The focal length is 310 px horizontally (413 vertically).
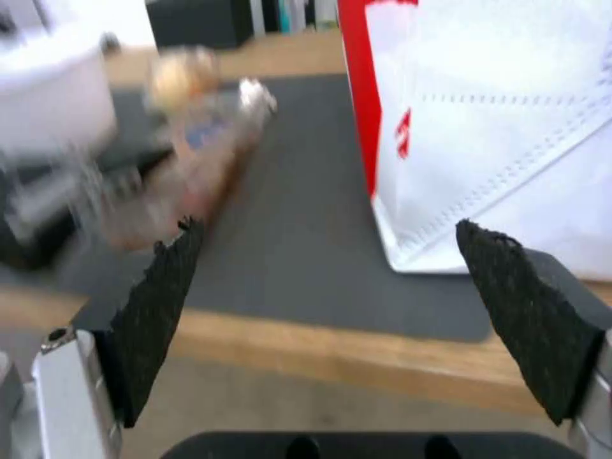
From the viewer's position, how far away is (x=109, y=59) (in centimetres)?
83.5

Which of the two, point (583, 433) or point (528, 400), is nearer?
point (583, 433)

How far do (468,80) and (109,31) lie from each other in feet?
3.43

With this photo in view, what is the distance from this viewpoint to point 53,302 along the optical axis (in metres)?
0.26

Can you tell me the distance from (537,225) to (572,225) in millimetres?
16

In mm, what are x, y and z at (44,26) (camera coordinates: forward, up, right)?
(918, 459, -788)

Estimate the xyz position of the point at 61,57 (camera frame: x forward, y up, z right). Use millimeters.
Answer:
(365, 155, -294)

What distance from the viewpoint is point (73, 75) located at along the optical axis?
0.37 m

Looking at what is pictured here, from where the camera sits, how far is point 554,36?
0.469ft

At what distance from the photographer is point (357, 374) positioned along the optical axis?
19.6cm

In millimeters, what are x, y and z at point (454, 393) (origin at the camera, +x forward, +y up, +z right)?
(184, -73, 87)

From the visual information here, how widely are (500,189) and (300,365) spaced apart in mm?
147

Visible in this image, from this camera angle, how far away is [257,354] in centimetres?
21.3

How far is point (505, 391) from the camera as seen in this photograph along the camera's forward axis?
174 millimetres

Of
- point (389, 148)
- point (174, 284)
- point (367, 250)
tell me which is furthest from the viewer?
point (367, 250)

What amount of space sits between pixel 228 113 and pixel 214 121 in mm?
20

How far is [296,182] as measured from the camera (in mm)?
321

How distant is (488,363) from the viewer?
180 millimetres

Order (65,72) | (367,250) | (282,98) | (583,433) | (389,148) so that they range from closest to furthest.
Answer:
(583,433)
(389,148)
(367,250)
(65,72)
(282,98)

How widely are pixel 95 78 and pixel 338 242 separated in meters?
0.38

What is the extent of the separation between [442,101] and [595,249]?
108 millimetres

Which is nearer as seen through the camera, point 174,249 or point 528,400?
point 174,249

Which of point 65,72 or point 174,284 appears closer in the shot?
point 174,284
